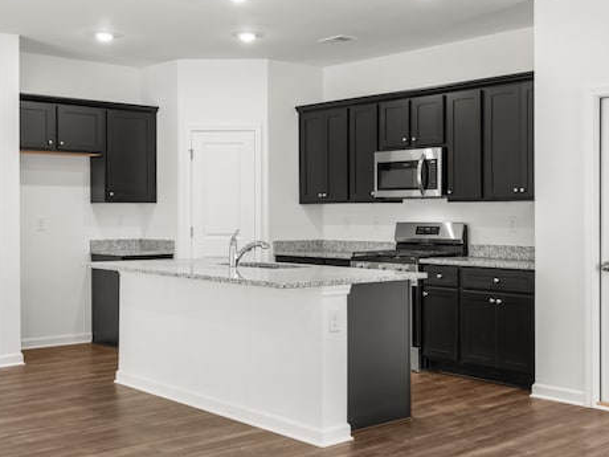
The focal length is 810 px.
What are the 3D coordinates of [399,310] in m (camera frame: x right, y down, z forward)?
(0.57, 0.49, 4.84)

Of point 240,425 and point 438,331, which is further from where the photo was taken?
point 438,331

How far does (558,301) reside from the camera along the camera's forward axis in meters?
5.38

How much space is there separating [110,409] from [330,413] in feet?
5.30

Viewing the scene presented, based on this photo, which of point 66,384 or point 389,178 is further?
point 389,178

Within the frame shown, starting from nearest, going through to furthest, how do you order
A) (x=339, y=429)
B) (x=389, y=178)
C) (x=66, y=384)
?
(x=339, y=429) < (x=66, y=384) < (x=389, y=178)

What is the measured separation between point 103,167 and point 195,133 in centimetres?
93

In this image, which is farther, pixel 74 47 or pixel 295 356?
pixel 74 47

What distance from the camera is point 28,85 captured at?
7564 mm

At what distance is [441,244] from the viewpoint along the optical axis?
7.01m

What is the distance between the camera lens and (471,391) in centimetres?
568

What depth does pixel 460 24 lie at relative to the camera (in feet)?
20.7

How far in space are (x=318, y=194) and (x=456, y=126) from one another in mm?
1781

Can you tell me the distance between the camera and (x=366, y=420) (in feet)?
15.3

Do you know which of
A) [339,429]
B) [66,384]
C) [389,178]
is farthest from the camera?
[389,178]

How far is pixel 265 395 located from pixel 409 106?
3.17 meters

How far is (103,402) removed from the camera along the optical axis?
17.8ft

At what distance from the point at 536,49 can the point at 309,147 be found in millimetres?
2909

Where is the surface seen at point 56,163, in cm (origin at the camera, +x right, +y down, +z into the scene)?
(-238, -62, 778)

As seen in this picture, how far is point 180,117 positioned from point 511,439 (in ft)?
15.4

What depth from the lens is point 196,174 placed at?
781 centimetres

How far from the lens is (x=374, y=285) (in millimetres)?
4689

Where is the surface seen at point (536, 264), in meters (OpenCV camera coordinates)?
(1.60, 0.25, 5.50)
